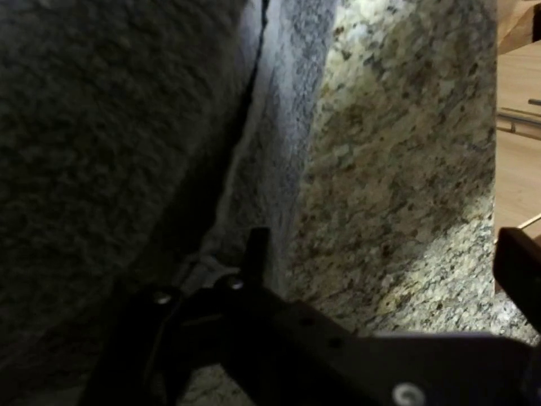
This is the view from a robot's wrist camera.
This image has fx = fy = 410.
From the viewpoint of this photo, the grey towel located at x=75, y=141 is 10.3 cm away.
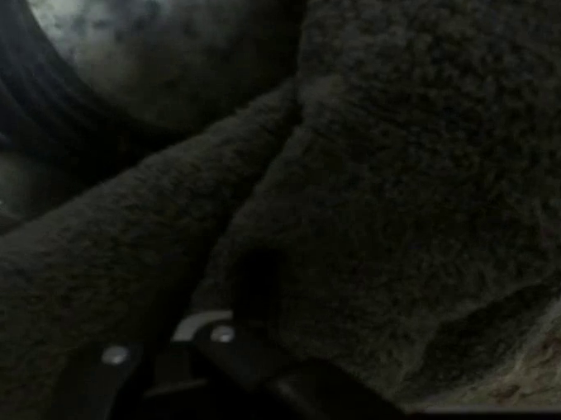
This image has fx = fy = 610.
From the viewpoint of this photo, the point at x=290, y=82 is 16.2 cm away.
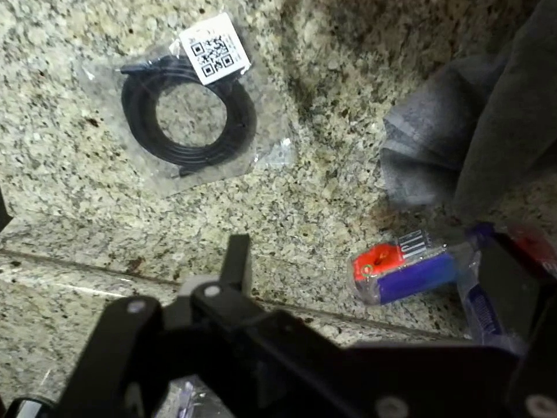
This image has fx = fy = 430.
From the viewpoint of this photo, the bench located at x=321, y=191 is 51.5 cm away.
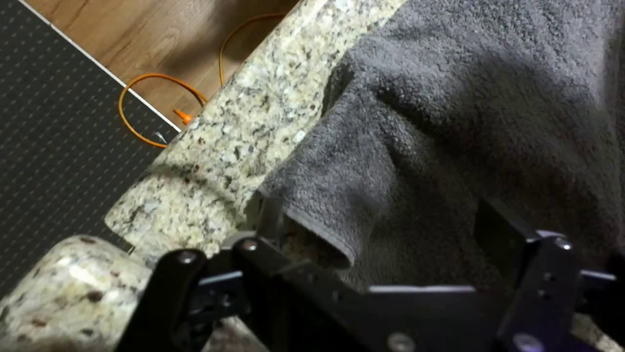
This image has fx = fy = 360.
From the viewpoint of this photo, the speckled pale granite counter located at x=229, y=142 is 26.8 cm away.
